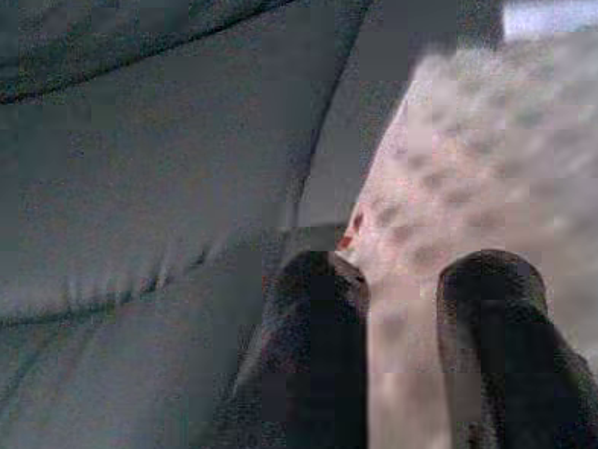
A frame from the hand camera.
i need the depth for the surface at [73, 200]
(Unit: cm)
44.3 centimeters
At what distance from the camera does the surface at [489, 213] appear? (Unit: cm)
15.1 centimeters
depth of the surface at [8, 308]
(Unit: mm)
394 millimeters
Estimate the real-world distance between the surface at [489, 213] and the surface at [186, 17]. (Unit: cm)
45.9 centimeters
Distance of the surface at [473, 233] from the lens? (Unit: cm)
14.8 centimeters
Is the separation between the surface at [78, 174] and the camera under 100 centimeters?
yes
